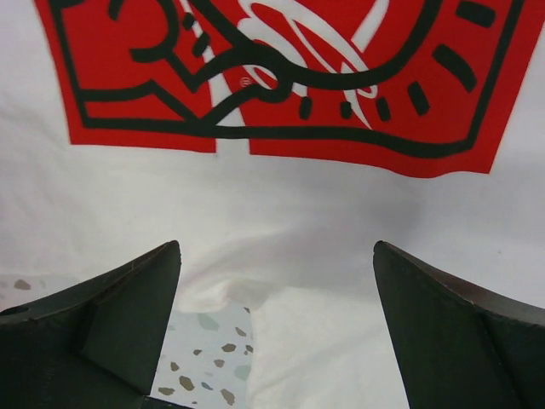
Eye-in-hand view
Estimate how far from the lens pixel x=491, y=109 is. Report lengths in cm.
15 centimeters
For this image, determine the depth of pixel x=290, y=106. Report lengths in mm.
168 millimeters
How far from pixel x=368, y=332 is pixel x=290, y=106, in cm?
15 centimeters
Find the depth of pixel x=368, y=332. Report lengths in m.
0.22 meters
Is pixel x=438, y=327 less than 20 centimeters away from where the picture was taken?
yes
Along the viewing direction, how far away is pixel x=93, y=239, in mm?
243 millimeters
